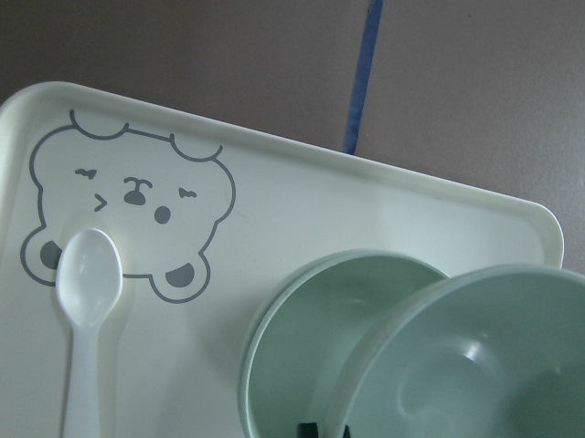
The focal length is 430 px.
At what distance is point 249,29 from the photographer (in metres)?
0.26

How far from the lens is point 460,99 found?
0.31m

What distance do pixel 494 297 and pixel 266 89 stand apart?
17.6cm

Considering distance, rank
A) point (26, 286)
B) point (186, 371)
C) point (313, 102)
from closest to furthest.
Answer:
point (26, 286) → point (186, 371) → point (313, 102)

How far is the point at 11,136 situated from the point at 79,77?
4.8cm

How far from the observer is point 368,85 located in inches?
11.29

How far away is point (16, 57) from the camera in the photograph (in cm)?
22.9

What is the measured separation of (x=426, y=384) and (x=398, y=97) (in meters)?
0.19

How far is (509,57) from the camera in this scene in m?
0.32

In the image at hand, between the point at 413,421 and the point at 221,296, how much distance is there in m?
0.13

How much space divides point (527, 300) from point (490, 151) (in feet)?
0.53

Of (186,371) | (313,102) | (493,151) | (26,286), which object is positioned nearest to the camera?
(26,286)

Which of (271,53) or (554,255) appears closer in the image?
(271,53)

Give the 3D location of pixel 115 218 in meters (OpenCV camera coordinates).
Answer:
(-0.101, -0.002, 0.243)

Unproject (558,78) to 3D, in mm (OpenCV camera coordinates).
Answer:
(208, -112, 331)

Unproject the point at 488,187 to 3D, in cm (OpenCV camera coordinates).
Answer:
(14.5, -2.5, 31.4)

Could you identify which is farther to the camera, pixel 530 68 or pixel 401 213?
pixel 530 68

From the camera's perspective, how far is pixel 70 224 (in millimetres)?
236

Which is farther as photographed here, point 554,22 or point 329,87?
point 554,22

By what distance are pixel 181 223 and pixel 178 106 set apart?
0.228ft

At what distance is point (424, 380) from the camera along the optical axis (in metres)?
0.19

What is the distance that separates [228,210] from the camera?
0.854 ft

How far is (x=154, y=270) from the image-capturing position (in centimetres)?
24.9
